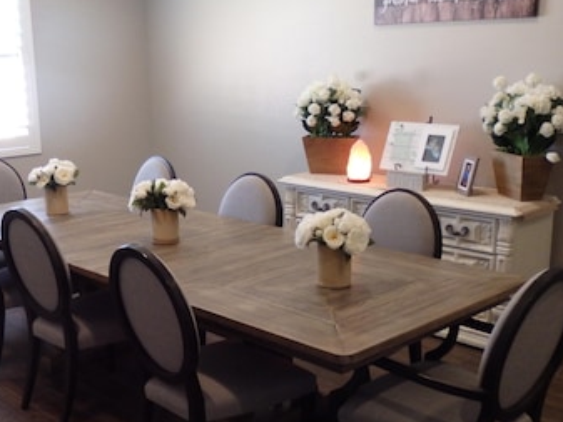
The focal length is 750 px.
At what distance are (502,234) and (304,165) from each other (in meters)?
1.80

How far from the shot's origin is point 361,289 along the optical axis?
258 cm

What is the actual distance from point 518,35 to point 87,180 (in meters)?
3.41

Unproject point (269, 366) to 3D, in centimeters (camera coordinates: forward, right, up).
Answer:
(258, -4, -54)

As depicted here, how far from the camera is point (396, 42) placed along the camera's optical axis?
453 centimetres

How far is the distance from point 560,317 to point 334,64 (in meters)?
2.95

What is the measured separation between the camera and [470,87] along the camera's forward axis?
4.27m

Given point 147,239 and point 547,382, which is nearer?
point 547,382

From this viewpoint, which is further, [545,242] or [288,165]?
[288,165]

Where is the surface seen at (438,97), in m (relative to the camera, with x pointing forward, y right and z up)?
(4.40, 0.88, 0.64)

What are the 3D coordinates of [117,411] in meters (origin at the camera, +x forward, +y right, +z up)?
(3.19, -0.72, -0.88)

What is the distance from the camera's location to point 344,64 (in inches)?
190

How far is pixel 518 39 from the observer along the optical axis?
13.3 ft

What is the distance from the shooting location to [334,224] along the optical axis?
8.13 feet

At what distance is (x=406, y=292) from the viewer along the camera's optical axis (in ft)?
8.35

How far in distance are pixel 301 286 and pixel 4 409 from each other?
153 cm

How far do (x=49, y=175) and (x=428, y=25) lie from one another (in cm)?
227

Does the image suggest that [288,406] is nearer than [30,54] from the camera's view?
Yes

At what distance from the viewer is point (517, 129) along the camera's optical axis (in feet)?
12.5

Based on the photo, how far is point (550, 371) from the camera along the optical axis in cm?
234

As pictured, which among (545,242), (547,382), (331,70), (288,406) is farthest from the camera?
(331,70)

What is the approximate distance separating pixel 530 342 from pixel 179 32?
440cm

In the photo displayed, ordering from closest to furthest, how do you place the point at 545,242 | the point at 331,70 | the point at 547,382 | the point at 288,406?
1. the point at 547,382
2. the point at 288,406
3. the point at 545,242
4. the point at 331,70
